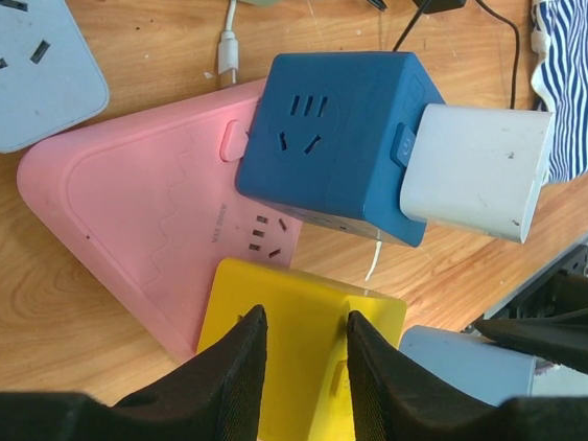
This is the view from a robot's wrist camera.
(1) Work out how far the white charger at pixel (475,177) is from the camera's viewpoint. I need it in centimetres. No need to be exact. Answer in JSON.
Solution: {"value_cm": 15}
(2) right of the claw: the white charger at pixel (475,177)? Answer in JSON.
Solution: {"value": true}
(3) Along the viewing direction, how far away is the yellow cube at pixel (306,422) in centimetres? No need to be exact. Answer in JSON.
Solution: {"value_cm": 15}
